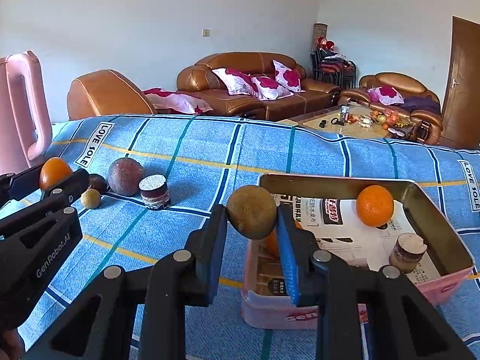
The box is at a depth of 12 cm.
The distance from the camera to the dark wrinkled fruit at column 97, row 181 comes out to 26 cm.
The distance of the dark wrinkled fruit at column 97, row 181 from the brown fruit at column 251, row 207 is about 25 cm.
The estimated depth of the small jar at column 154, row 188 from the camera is 24 cm.
